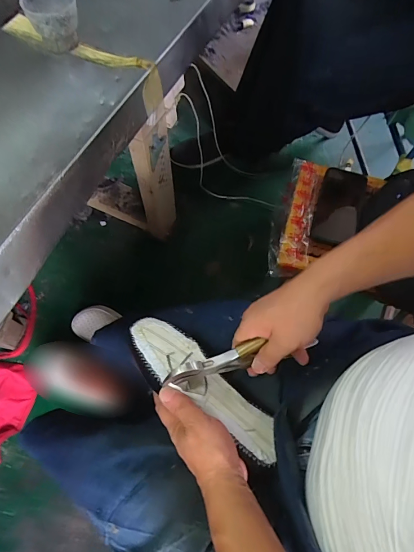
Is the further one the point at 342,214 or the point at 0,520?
the point at 342,214

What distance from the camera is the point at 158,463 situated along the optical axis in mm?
424

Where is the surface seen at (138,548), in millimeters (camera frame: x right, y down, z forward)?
(-81, 320, 389)

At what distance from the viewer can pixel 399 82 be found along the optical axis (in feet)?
2.355

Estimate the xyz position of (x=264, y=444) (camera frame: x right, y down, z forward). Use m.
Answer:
(0.066, 0.195, 0.390)

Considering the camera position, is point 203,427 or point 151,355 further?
point 151,355

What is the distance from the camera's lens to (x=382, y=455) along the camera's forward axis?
25.1 cm

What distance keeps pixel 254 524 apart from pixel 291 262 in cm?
40.3

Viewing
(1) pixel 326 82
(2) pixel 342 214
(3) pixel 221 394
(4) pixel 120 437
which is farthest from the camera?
(2) pixel 342 214

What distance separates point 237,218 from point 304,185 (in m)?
0.452

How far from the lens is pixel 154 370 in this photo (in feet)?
1.370

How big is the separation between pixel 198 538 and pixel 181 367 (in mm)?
181

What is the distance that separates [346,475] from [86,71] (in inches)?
21.05

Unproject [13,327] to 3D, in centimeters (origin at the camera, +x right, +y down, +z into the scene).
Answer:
(-51.9, 13.9, 91.6)

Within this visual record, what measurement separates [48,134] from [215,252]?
73.5 cm

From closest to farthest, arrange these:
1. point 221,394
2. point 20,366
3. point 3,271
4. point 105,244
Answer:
point 3,271 < point 221,394 < point 20,366 < point 105,244

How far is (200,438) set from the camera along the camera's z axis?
14.23 inches

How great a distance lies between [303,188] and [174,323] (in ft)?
1.242

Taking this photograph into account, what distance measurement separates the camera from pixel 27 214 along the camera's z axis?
0.358 m

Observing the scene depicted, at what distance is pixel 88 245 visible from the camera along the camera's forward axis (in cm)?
108.5

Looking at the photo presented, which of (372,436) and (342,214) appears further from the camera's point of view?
(342,214)

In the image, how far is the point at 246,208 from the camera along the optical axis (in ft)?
3.722

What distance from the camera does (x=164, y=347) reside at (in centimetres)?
44.1
